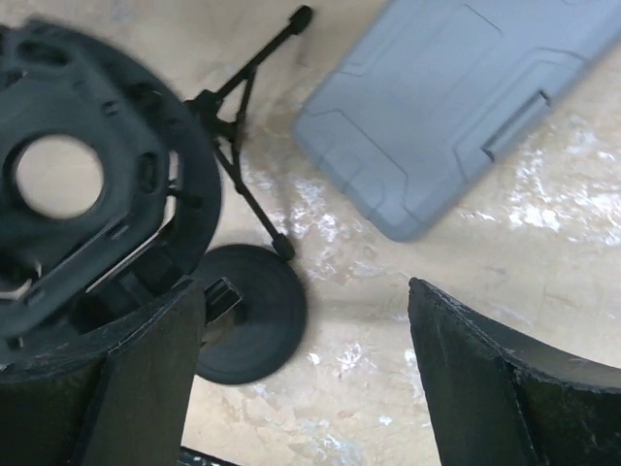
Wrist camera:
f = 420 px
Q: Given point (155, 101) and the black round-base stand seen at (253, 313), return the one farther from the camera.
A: black round-base stand seen at (253, 313)
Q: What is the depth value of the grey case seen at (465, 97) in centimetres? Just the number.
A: 24.5
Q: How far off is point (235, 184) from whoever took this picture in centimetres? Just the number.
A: 32.3
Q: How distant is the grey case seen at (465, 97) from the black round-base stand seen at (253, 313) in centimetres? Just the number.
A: 22.2
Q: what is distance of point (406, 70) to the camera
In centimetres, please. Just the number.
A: 25.9
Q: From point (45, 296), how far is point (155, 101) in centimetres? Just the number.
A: 8.2
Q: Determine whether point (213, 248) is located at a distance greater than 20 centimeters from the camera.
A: yes
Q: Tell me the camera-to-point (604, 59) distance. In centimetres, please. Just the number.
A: 25.7
